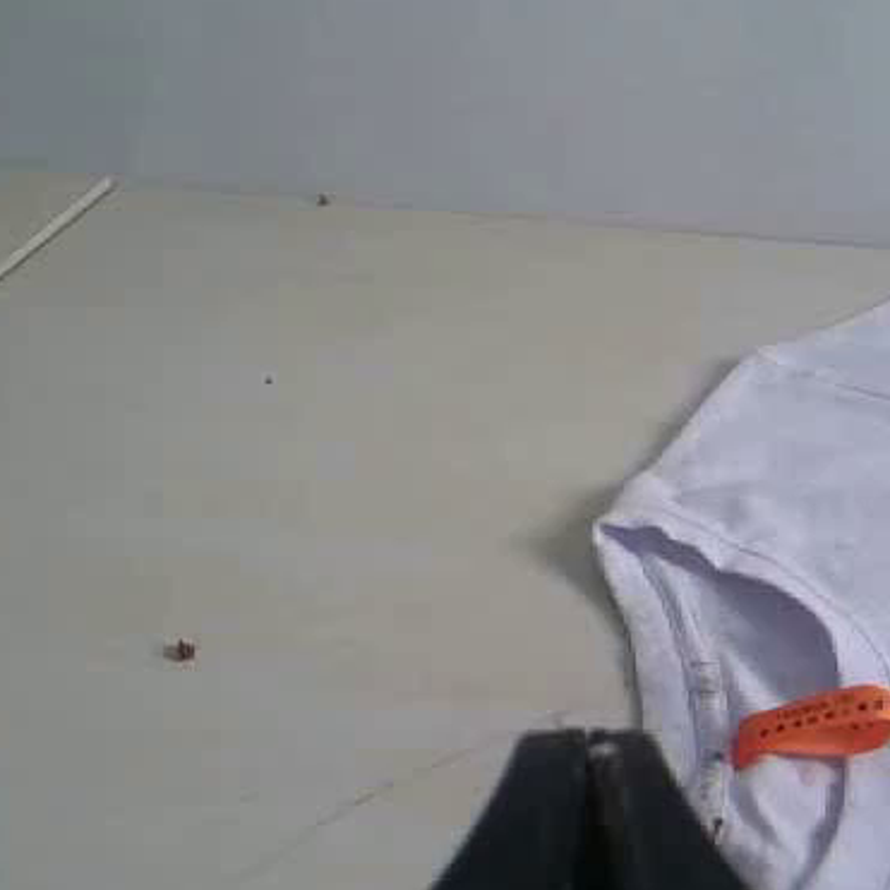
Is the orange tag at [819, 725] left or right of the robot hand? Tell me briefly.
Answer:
The orange tag at [819, 725] lies to the gripper's right.
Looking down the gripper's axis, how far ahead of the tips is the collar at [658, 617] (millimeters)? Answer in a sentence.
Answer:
Looking down the gripper's axis, the fingertips are behind the collar at [658, 617] by 254 mm.
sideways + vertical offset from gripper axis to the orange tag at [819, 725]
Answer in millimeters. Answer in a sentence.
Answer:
The gripper should go 66 mm to the right and 105 mm down.
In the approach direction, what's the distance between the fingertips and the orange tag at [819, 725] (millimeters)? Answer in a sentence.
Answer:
Projected onto the approach axis, the distance from the fingertips to the orange tag at [819, 725] comes to 191 mm.
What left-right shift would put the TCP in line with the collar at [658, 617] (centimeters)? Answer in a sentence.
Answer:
Relative to the jaws, the side-to-side position of the collar at [658, 617] is 2.4 cm to the right.
